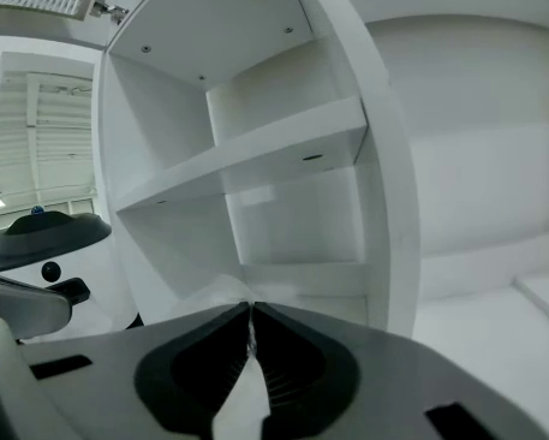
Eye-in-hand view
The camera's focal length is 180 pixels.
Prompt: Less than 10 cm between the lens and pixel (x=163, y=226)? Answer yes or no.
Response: no

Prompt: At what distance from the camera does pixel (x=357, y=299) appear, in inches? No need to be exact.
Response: Roughly 12 in from the viewpoint.

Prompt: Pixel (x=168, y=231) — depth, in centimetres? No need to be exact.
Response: Roughly 24 cm from the viewpoint.

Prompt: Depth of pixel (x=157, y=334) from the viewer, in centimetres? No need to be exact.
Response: Roughly 6 cm from the viewpoint.

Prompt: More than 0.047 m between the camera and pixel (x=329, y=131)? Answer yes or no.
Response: yes

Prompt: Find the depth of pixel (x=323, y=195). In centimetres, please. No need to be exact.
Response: Somewhere near 35 cm.

